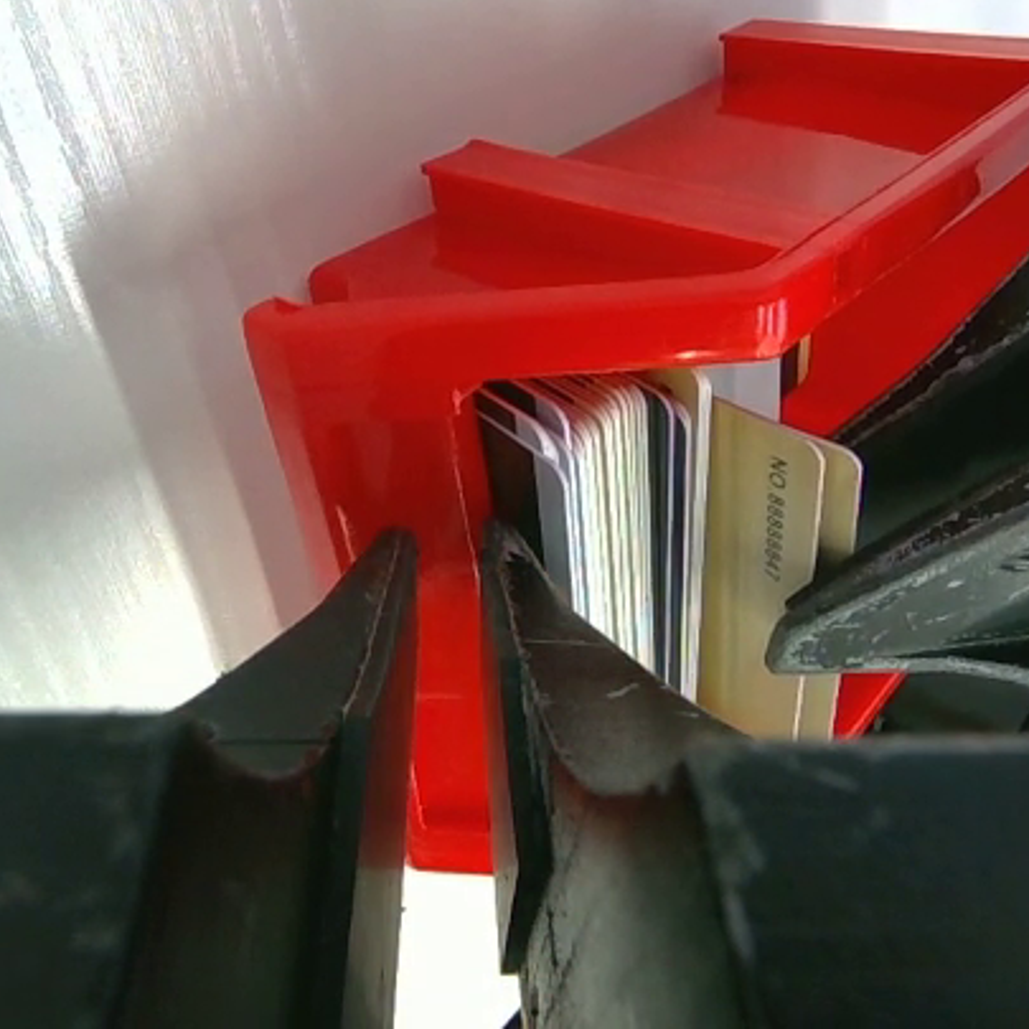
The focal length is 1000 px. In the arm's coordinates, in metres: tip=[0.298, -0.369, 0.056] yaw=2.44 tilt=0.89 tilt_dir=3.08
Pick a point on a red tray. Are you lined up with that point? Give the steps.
Red tray: pixel (910, 201)
Going straight down, the gripper lands at: (446, 548)
Gap right in the picture ≈ 0.048 m
Gap up in the picture ≈ 0.051 m
Picture right, in the arm's axes = (cos(yaw), sin(yaw)) = (cos(2.44), sin(2.44)) = (-0.764, 0.645)
Picture up, in the arm's axes = (-sin(yaw), cos(yaw)) = (-0.645, -0.764)
Move = gap right * picture right + gap up * picture up = 0.048 * (-0.764, 0.645) + 0.051 * (-0.645, -0.764) = (-0.070, -0.008) m
Target = tip + move = (0.298, -0.369) + (-0.070, -0.008) = (0.228, -0.377) m
Length of the move = sqrt((-0.070)^2 + (-0.008)^2) = 0.070 m
Lined up (within 0.02 m)? 0.070 >= 0.02, so no
